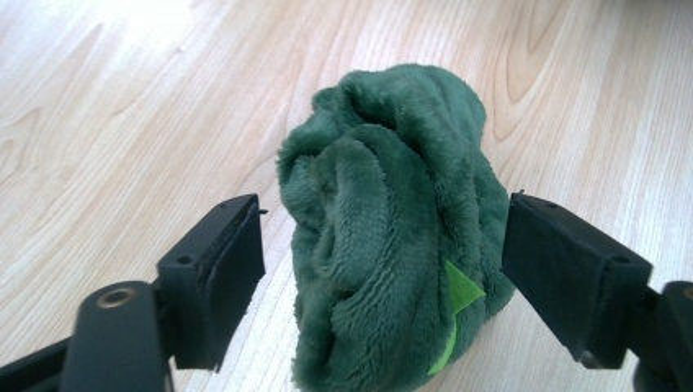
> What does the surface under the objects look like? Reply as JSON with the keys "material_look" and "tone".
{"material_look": "wood grain", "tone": "light"}
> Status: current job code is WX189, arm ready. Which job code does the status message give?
Job code WX189
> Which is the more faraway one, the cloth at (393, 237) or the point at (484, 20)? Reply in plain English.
Looks like the point at (484, 20).
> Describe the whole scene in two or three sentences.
A crumpled, fuzzy dark green cloth-like item with bright green details near its lower right sits on a light wood-grain surface. The black fingers of a gripper reach in from the left and right, on either side of it.
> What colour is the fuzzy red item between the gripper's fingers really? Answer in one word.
Green
